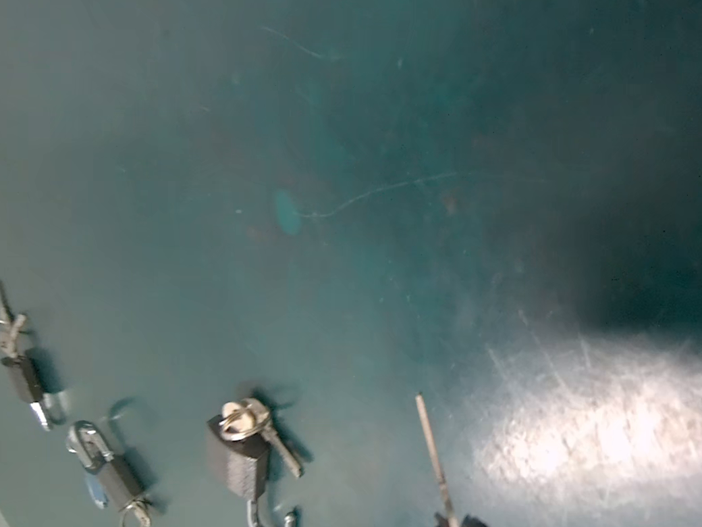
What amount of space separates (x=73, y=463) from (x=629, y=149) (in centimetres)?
47.7

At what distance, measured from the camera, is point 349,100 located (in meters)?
0.137

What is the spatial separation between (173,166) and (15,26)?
0.373ft

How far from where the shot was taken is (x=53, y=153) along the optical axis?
27.3 centimetres

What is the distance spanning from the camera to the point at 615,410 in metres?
0.104

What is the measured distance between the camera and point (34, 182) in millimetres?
299

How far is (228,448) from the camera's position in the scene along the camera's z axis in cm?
21.9

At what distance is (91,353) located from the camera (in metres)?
0.328

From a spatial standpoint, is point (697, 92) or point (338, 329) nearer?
point (697, 92)

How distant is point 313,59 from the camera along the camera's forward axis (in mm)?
143

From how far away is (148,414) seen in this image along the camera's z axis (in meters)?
0.301

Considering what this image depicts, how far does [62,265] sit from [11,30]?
0.114m

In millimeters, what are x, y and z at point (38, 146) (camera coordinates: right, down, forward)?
(-152, -54, 282)

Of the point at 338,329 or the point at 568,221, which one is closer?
the point at 568,221

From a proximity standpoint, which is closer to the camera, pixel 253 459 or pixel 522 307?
pixel 522 307

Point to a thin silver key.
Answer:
(437,455)

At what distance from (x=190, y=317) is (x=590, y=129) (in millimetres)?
195

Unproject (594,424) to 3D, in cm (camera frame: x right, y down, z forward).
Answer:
(6.5, 4.0, 10.9)
